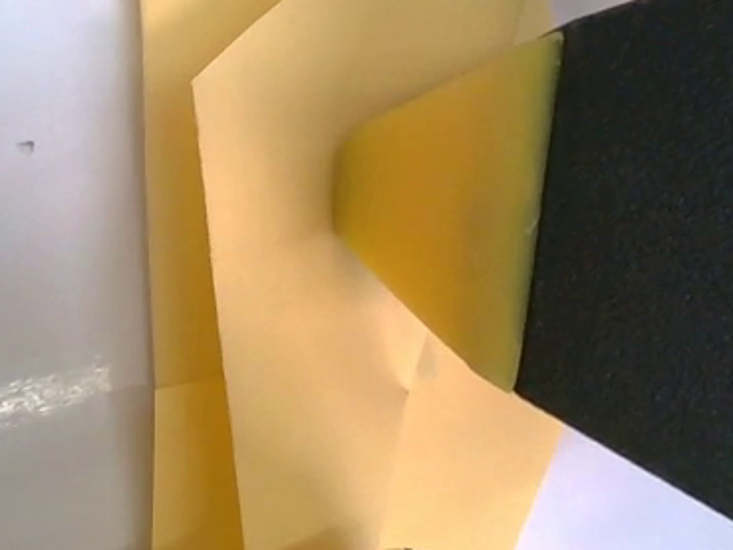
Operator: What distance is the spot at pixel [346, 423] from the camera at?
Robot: 0.116 metres
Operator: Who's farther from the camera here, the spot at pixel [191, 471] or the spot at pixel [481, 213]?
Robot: the spot at pixel [191, 471]
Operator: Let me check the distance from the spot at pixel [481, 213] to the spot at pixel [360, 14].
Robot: 0.052 metres
